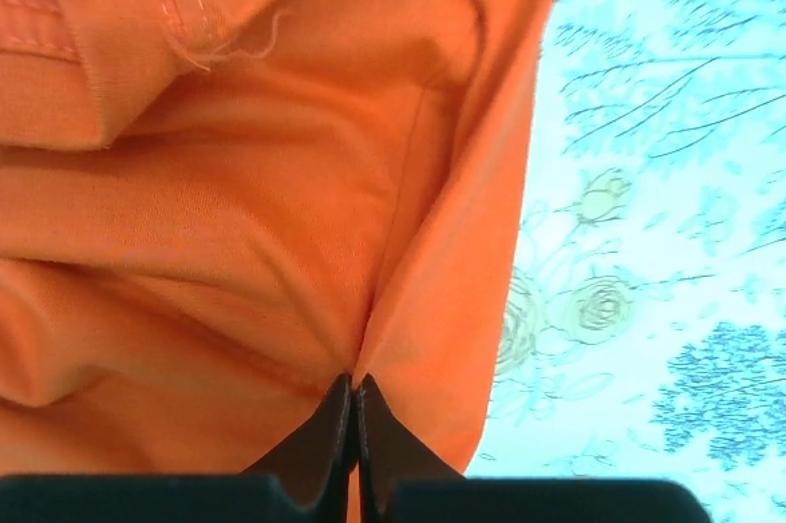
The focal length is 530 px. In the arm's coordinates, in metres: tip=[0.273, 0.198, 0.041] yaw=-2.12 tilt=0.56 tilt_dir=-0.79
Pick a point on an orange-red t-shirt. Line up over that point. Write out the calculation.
Orange-red t-shirt: pixel (212, 203)
Going straight down, the gripper lands at: (348, 369)
Offset right in the image ≈ -0.036 m
Offset up in the image ≈ 0.051 m
Image right, in the arm's axes = (cos(yaw), sin(yaw)) = (cos(-2.12), sin(-2.12)) = (-0.522, -0.853)
Image up, in the arm's axes = (-sin(yaw), cos(yaw)) = (0.853, -0.522)
Move = offset right * image right + offset up * image up = -0.036 * (-0.522, -0.853) + 0.051 * (0.853, -0.522) = (0.062, 0.004) m
New position = tip + move = (0.273, 0.198) + (0.062, 0.004) = (0.335, 0.202) m
Length of the move = sqrt(0.062^2 + 0.004^2) = 0.062 m
Lined up to begin with (within 0.02 m)? 0.062 >= 0.02, so no
